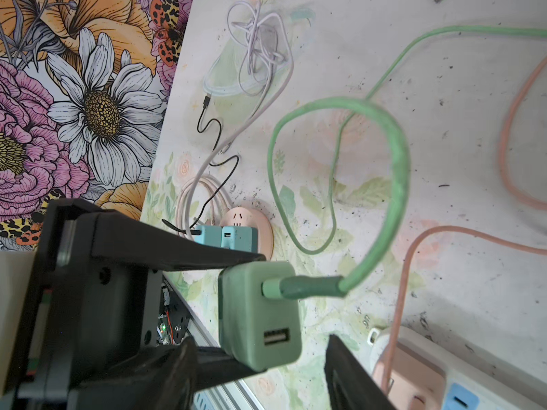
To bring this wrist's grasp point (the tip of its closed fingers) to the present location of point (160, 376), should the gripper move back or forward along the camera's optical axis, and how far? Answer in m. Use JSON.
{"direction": "back", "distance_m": 0.026}

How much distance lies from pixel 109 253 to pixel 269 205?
263 millimetres

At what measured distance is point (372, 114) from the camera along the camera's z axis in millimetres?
266

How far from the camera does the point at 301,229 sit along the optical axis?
310mm

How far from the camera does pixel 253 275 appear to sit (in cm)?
9.5

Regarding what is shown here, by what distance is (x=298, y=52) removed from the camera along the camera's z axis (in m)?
0.354

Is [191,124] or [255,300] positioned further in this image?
[191,124]

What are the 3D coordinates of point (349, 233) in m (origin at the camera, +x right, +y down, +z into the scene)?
(0.087, 0.032, 0.269)

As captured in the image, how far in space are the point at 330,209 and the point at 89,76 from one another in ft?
2.097

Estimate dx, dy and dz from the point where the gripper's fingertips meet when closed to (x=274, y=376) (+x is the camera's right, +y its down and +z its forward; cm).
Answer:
(0.7, 16.5, 21.4)

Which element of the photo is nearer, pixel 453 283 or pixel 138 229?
pixel 138 229

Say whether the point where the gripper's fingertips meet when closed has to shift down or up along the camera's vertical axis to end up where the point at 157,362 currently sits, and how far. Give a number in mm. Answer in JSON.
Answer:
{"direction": "down", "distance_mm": 23}

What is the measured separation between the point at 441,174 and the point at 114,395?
0.904 feet

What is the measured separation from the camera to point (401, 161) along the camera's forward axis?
0.239 meters

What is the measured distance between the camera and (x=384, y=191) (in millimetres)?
252

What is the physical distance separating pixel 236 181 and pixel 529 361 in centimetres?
37.2

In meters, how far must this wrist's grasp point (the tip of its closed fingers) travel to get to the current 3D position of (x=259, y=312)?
0.014

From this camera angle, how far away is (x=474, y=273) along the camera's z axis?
199 millimetres

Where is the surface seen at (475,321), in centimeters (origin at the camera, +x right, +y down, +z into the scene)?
(16.5, 9.0, 19.4)

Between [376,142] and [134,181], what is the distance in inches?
26.57

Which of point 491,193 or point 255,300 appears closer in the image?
point 255,300

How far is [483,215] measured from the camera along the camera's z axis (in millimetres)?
202

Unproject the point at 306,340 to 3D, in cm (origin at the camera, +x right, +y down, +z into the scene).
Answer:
(4.1, 15.9, 28.3)

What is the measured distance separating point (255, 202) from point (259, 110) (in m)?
0.145

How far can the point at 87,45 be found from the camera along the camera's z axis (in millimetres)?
522

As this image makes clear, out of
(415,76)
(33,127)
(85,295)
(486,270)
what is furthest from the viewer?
(33,127)

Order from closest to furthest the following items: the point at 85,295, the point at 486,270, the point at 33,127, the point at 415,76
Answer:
the point at 85,295
the point at 486,270
the point at 415,76
the point at 33,127
